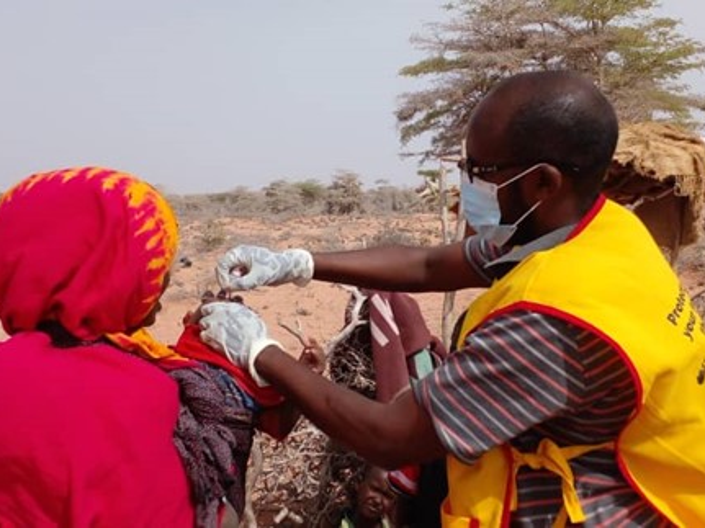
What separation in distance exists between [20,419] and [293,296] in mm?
9319

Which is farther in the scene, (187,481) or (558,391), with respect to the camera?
(187,481)

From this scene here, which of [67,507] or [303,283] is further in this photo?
[303,283]

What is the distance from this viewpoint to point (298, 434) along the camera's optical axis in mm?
3720

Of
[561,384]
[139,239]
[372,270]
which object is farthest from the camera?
[372,270]

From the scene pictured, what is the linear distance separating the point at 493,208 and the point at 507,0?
15.7 m

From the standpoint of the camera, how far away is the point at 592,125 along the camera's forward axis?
140 cm

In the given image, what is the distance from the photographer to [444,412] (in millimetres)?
1334

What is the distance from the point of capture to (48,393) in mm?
1423

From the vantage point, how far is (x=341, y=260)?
2190 mm

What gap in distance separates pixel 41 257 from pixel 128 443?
35 centimetres

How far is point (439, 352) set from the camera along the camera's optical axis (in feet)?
10.2

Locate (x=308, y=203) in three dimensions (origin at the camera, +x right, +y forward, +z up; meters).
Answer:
(-1.52, 29.41, 2.09)

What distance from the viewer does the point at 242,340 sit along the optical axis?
1.63m

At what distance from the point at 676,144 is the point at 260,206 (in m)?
25.9

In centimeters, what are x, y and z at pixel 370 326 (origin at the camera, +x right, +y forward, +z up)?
(6, 302, -22)

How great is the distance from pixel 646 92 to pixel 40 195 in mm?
15591

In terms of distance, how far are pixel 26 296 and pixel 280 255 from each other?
776mm

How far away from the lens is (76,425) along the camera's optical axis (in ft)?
4.65

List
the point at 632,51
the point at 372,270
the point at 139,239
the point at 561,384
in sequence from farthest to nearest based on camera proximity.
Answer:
the point at 632,51 > the point at 372,270 > the point at 139,239 > the point at 561,384

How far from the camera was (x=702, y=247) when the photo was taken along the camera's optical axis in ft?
39.0

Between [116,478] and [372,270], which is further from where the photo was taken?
[372,270]

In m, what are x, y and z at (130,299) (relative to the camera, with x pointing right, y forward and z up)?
(-0.40, 1.54, -0.06)
